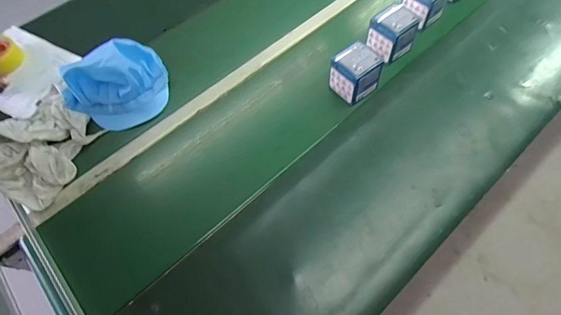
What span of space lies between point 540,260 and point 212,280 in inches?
50.40

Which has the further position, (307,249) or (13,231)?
(13,231)

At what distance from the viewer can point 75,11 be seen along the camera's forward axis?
112.1 cm

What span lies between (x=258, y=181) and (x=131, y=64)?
1.341ft

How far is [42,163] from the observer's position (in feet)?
2.616

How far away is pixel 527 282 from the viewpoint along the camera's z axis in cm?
126.1

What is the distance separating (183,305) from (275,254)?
0.181 m

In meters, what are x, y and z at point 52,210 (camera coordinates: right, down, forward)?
(-0.502, 0.117, 0.771)

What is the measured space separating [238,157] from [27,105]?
61.7cm

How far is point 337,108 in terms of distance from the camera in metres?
0.813

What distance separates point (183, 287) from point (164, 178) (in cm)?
25.2

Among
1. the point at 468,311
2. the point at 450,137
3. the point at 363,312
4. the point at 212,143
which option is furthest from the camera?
the point at 468,311

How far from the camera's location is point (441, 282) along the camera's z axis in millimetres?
1270

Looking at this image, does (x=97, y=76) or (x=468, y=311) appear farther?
(x=468, y=311)

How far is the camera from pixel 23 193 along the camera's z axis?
0.794 meters

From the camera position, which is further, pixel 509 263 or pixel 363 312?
pixel 509 263

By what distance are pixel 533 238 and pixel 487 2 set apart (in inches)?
35.90

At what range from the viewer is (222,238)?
64.8 centimetres

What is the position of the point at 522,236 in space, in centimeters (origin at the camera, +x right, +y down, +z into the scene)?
(91.4, 29.9, 132.6)

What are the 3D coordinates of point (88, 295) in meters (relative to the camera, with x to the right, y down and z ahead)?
(-0.356, 0.256, 0.651)

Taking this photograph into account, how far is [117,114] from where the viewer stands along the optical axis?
0.872 m

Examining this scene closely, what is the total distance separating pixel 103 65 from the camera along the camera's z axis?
0.784m

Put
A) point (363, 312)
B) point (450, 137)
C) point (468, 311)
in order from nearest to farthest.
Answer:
point (363, 312) < point (450, 137) < point (468, 311)
